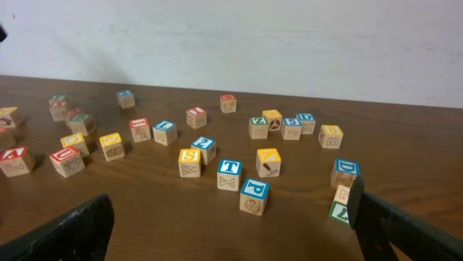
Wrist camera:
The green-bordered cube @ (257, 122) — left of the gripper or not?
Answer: no
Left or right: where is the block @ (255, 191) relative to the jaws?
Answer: right
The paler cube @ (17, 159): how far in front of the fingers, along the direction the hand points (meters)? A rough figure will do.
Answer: about 0.21m
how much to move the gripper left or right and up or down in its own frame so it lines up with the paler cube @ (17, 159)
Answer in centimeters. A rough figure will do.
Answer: left by 30cm, down by 10cm
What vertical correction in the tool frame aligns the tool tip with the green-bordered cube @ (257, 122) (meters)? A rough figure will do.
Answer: down by 0.09m
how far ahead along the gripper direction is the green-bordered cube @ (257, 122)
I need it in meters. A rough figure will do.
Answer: about 0.32m
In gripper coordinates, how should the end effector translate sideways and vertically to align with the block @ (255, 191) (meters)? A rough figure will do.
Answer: right by 0.03m, down by 0.11m
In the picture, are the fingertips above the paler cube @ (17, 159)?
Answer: no
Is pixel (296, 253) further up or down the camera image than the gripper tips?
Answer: down
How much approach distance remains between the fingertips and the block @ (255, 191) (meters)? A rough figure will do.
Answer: about 0.15m
